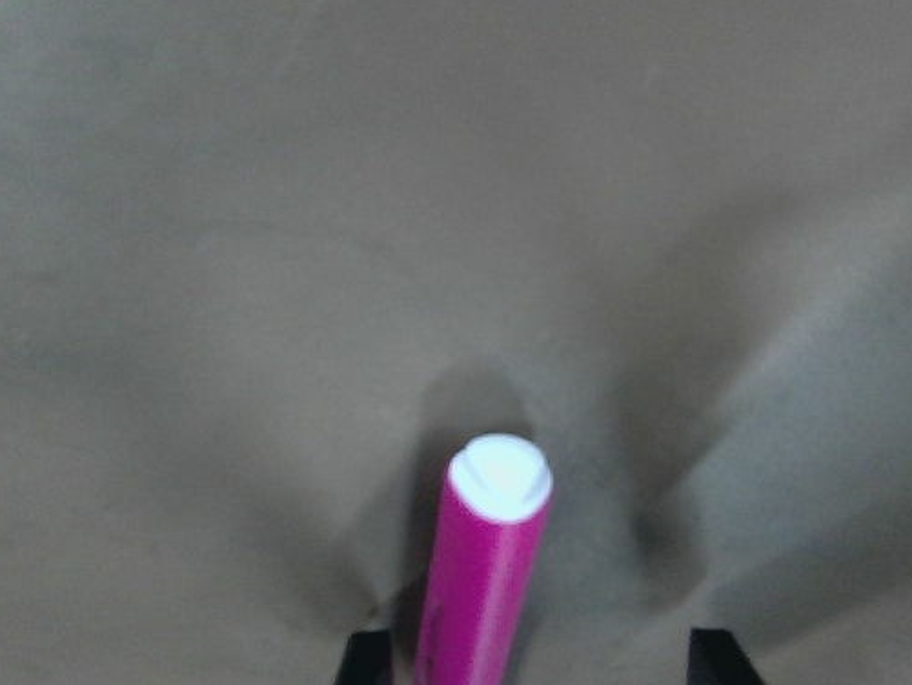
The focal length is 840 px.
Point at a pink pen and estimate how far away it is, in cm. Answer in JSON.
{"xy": [496, 498], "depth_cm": 11.9}
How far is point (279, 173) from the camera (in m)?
0.102
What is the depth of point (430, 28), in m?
0.093
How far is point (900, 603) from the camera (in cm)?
15.7
